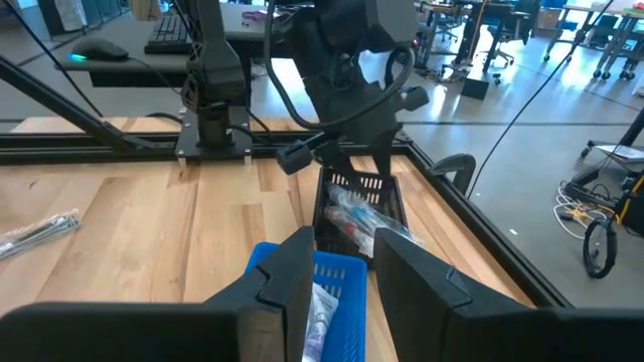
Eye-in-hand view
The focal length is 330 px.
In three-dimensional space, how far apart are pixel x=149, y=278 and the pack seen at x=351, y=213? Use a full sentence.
The real-world distance between pixel x=149, y=278 and the pack seen at x=351, y=213 is approximately 237 mm.
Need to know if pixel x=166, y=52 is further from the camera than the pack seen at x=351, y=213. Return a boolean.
true
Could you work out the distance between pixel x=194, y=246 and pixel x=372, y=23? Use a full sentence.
The distance from pixel x=194, y=246 to pixel x=372, y=23 is 314 mm.
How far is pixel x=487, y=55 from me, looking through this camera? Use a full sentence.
Along the camera's viewing axis, pixel x=487, y=55 is 4354 mm out.
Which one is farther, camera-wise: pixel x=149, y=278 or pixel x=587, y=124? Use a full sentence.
Between pixel x=149, y=278 and pixel x=587, y=124, the object deeper in the scene is pixel x=587, y=124.
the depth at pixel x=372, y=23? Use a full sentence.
The z-distance from the camera to pixel x=372, y=23 is 268 mm.
